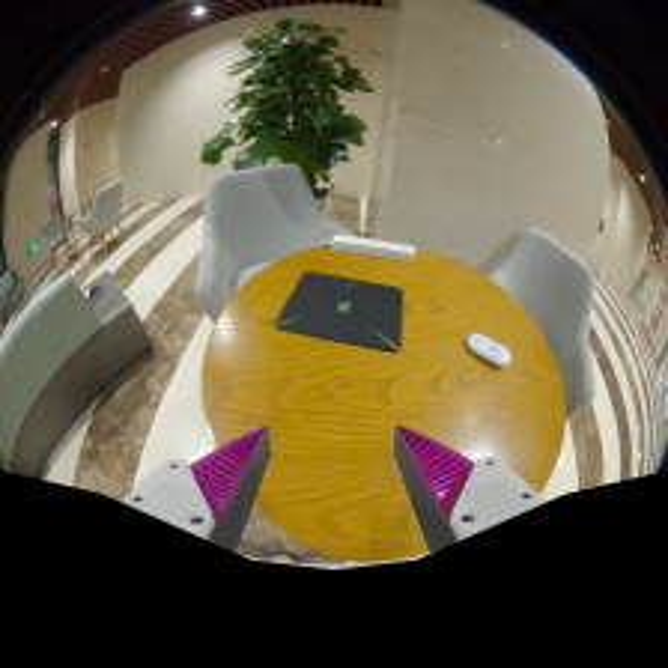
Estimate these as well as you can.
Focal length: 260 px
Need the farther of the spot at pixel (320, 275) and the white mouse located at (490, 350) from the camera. I'd go with the spot at pixel (320, 275).
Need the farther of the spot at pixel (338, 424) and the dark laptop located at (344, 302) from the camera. I'd go with the dark laptop located at (344, 302).
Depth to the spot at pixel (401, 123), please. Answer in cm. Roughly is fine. Its depth is about 75 centimetres.
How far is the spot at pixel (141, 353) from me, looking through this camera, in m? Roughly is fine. Close to 1.28 metres.
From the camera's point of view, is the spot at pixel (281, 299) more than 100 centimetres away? No.
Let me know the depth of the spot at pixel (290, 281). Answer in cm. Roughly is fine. It's about 61 centimetres away.
